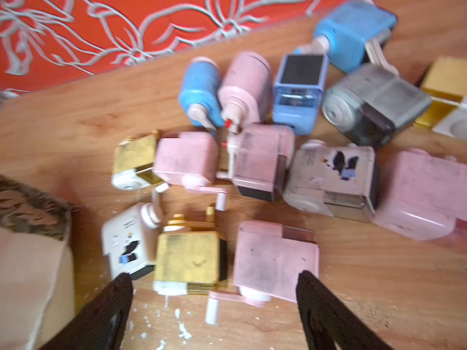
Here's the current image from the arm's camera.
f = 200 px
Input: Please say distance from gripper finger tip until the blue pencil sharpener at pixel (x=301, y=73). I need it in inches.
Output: About 9.6in
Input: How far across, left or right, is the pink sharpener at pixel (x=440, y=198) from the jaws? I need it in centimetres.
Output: 20.4cm right
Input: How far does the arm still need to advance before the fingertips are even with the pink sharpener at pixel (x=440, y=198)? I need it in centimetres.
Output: About 8.9cm
